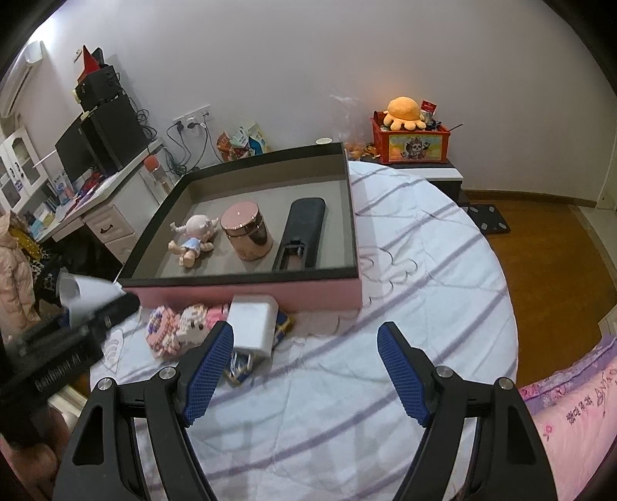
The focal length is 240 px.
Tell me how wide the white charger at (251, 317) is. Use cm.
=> 4.0 cm
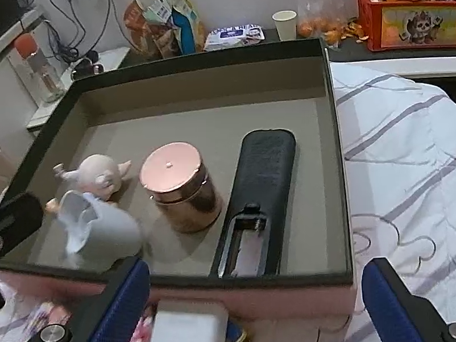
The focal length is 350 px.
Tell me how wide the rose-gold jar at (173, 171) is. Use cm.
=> 3.9 cm
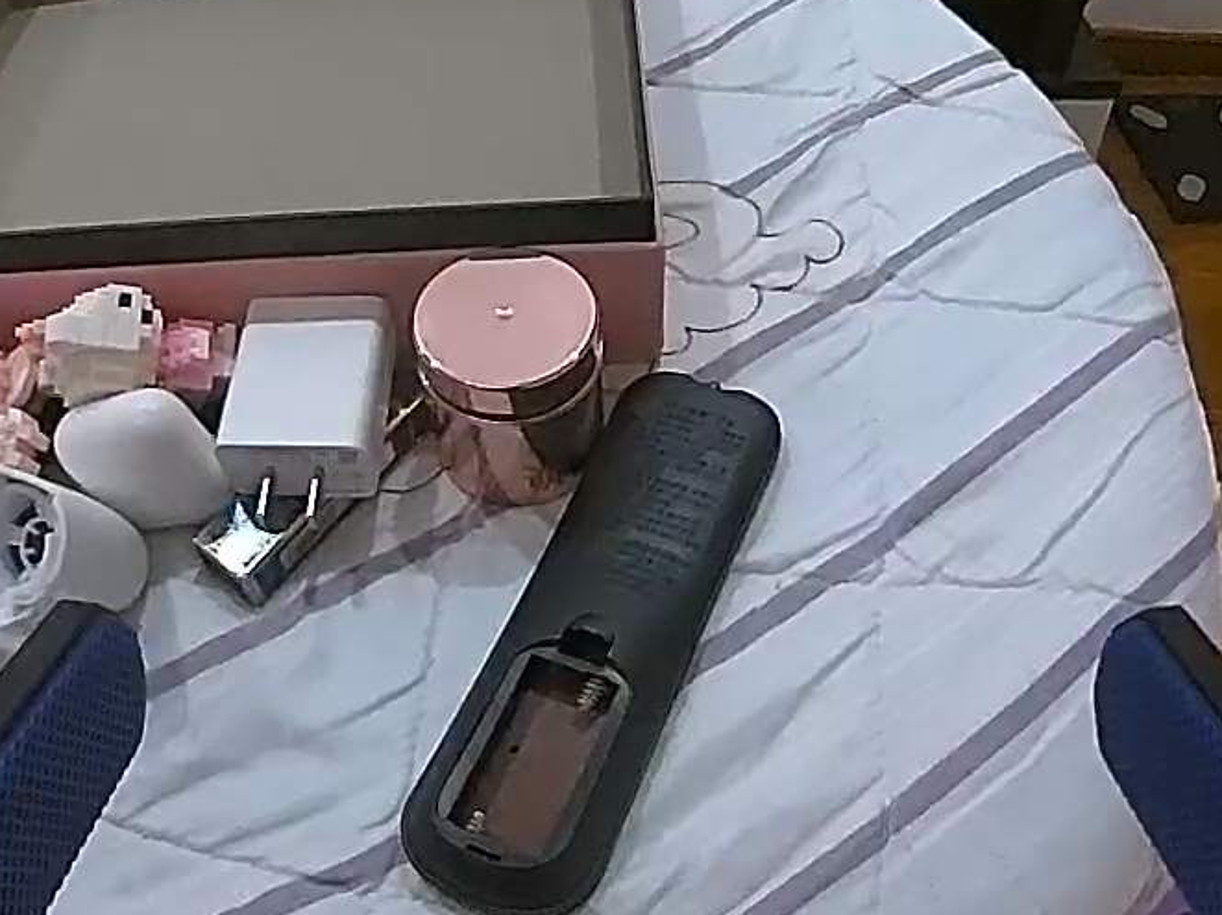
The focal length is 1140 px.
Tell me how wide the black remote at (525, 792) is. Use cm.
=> 4.1 cm
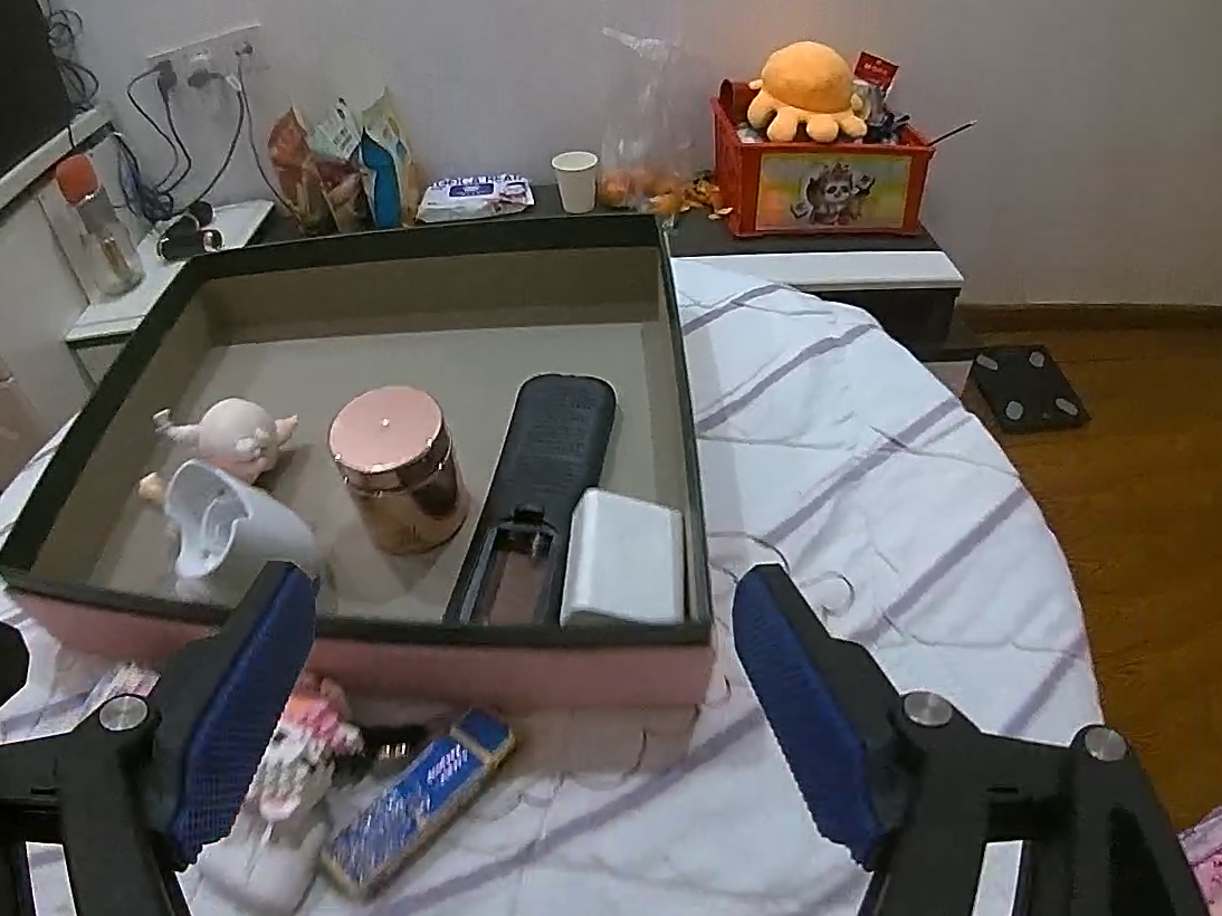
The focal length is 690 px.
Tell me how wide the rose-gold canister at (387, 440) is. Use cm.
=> 4.1 cm
